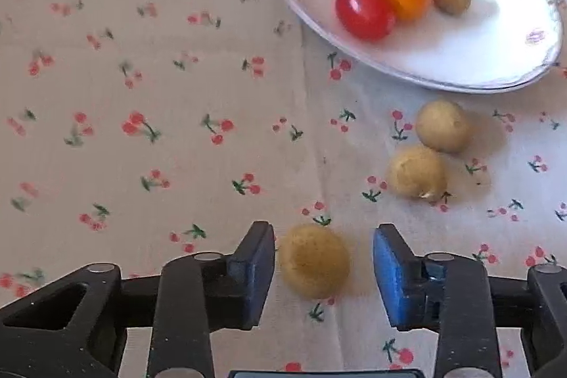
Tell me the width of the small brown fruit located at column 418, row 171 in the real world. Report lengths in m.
Probably around 0.027 m.

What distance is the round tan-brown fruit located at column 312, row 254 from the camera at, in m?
Close to 0.192 m.

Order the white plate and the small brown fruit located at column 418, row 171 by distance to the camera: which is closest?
It looks like the small brown fruit is nearer.

